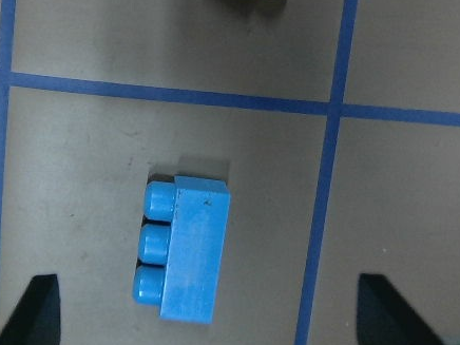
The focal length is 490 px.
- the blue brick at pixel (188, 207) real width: 0.057 m
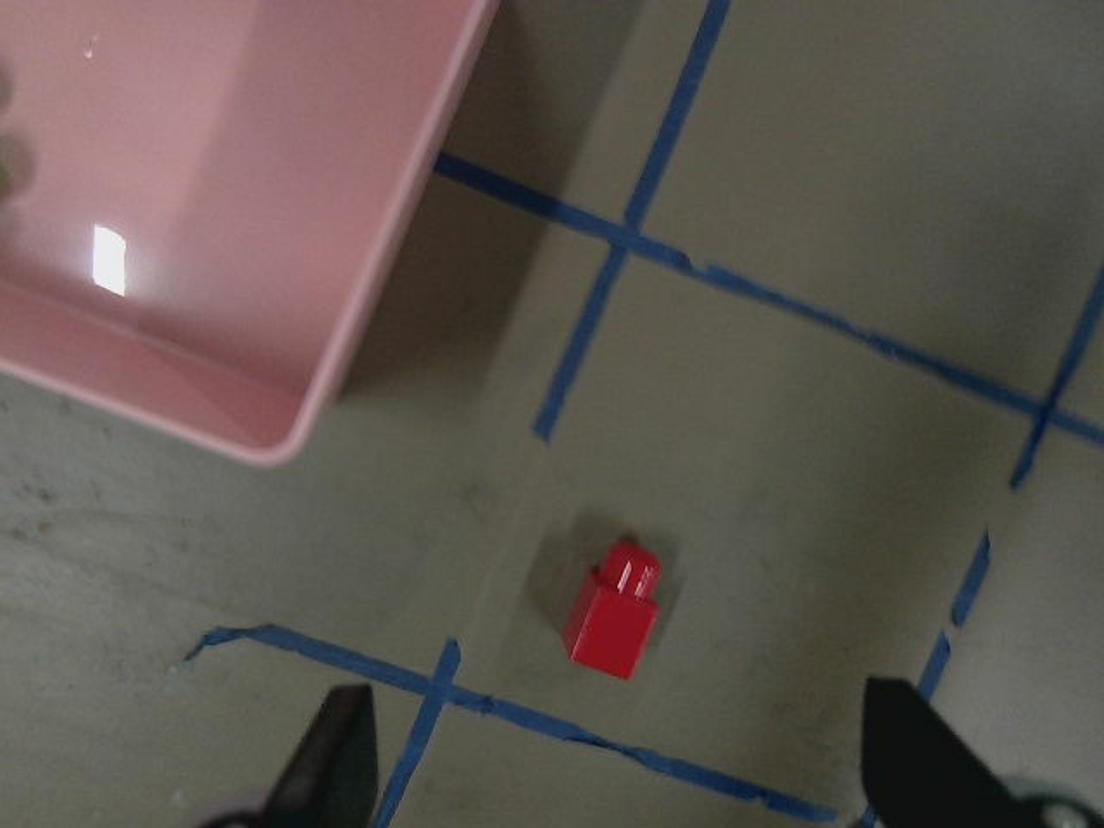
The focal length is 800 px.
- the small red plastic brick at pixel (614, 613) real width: 0.037 m
